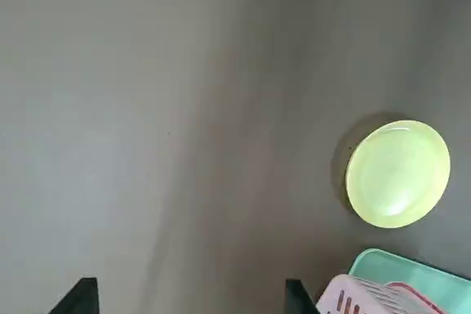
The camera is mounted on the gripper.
Prompt: Say how the jaws should travel, in their own frame, to arrive at the basket @ (387, 311). Give it in centimeters. Roughly is fine.
Response: right 13, down 5 and forward 7

